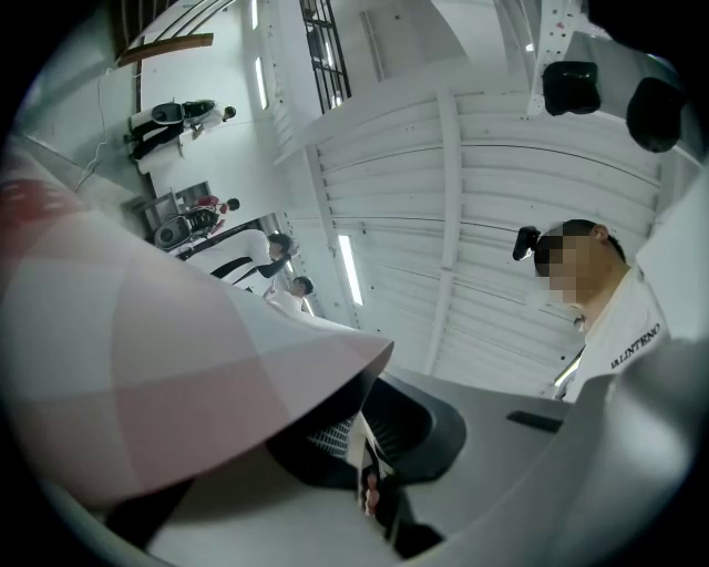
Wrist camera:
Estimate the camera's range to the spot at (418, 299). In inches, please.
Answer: 93.1
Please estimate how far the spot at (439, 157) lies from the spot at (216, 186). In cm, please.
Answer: 355.9
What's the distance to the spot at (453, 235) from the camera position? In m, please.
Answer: 1.475
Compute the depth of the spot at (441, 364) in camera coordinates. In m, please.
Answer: 2.539
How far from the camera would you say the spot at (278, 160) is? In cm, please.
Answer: 270.2
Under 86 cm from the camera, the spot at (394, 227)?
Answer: no
